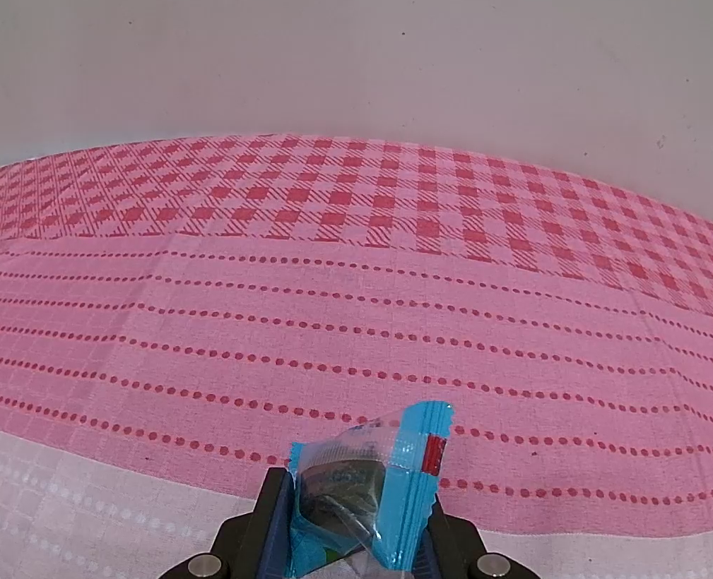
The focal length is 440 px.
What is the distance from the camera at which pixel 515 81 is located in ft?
0.908

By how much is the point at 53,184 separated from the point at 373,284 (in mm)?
306

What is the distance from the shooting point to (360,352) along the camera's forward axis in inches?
6.32

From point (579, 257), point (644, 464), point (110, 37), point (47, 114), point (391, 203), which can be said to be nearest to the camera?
point (644, 464)

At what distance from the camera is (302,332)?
0.168 metres

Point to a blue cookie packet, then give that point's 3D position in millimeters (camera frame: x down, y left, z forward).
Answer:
(369, 487), at (46, -3, 94)

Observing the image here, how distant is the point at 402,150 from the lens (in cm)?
30.8

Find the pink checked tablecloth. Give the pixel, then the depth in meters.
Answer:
(348, 289), 0.188 meters

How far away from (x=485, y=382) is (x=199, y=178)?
0.226 metres

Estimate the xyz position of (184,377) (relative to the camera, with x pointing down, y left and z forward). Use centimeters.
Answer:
(3.1, 6.4, 15.0)

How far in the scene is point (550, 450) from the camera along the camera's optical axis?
0.424 feet

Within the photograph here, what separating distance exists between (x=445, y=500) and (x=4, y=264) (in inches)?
11.23

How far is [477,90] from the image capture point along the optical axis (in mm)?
287

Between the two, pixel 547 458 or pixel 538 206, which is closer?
pixel 547 458

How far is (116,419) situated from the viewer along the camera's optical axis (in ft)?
0.442

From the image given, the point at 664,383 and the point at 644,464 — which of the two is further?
the point at 664,383

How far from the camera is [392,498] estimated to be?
9.1 cm

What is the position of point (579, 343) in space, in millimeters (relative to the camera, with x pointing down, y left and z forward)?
(20, -95, 168)
